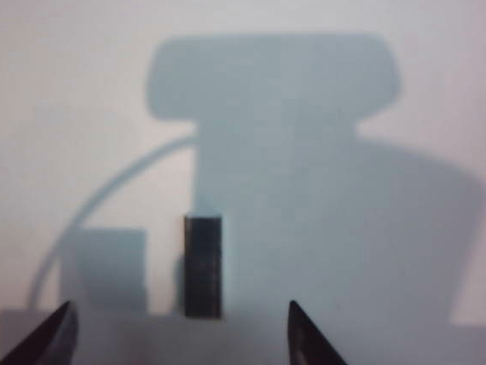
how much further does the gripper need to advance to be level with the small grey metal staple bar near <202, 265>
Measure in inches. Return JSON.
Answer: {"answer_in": 1.2}
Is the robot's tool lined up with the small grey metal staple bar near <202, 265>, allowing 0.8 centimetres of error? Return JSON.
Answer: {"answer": false}
